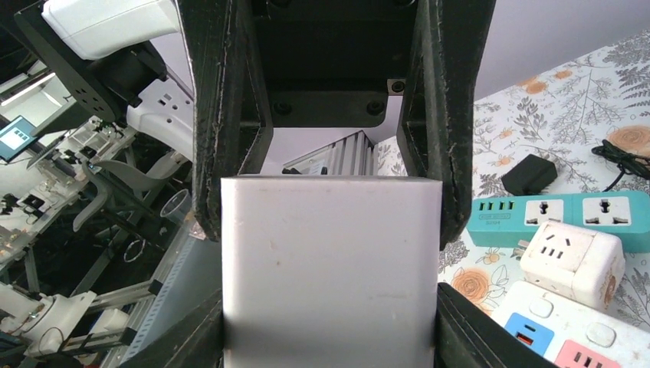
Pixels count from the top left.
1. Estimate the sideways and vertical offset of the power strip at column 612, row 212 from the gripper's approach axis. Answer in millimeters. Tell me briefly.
It's 259 millimeters right and 80 millimeters down.
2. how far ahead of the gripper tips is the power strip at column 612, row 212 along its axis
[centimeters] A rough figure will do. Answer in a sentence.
For the fingertips to be even with the power strip at column 612, row 212, the arm must advance 20 centimeters.
